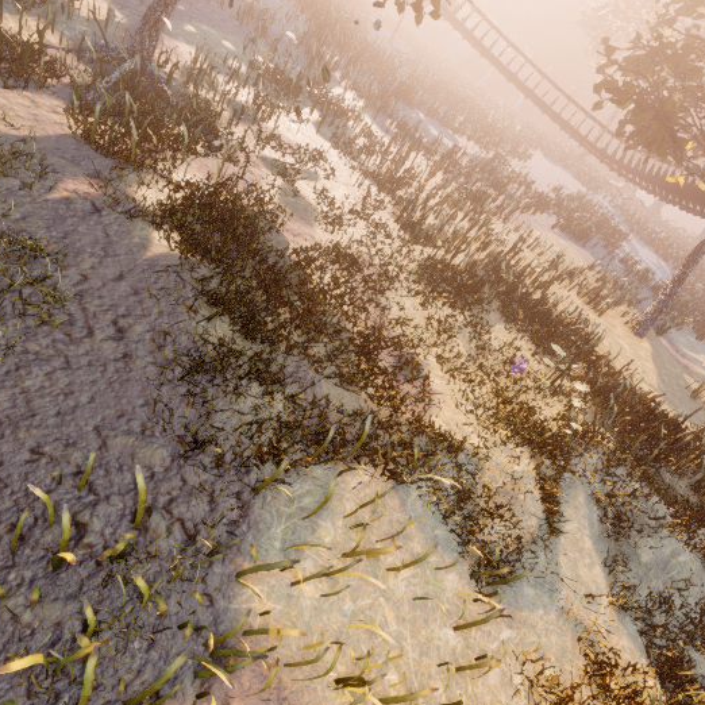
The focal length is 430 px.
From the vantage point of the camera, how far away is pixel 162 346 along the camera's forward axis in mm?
7801

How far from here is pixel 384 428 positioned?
9.06 m

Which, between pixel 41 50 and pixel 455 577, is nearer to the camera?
pixel 455 577

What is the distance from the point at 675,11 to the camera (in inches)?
746

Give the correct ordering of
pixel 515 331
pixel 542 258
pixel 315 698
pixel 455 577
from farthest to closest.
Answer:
pixel 542 258 → pixel 515 331 → pixel 455 577 → pixel 315 698

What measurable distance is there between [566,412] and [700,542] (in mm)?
4428

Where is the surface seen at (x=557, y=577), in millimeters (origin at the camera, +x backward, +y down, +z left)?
(-9285, 4875, -4461)

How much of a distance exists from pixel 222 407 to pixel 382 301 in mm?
6424

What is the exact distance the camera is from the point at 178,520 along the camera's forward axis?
600 cm

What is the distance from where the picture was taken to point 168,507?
19.8 feet

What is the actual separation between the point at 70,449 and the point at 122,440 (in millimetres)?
608

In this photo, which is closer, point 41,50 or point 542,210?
point 41,50

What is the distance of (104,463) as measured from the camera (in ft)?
19.9

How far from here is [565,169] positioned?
4533cm

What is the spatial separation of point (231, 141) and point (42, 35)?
5.17 metres

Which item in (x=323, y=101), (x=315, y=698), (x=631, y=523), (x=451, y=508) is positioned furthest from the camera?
(x=323, y=101)

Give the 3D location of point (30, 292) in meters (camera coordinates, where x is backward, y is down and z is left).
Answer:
(-7.29, -0.99, 5.24)

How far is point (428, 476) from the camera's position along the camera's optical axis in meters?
8.27

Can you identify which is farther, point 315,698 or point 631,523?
point 631,523

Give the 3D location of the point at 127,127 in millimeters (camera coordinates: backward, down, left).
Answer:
(-11306, -5807, 5768)

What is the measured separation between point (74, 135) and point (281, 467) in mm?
9622

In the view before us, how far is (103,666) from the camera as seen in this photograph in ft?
15.5

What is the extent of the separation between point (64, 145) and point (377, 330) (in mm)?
8395
